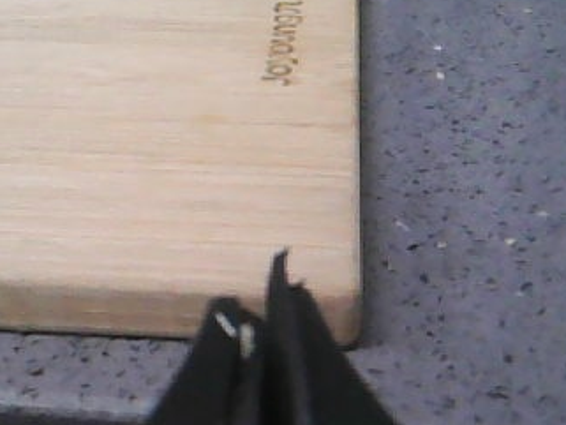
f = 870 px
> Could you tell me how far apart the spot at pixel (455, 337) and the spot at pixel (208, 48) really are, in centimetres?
12.4
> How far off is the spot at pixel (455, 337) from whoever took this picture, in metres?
0.197
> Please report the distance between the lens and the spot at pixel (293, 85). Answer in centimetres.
25.2
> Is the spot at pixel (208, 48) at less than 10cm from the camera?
No
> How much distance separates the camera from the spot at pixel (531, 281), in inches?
8.4
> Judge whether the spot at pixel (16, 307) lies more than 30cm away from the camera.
No
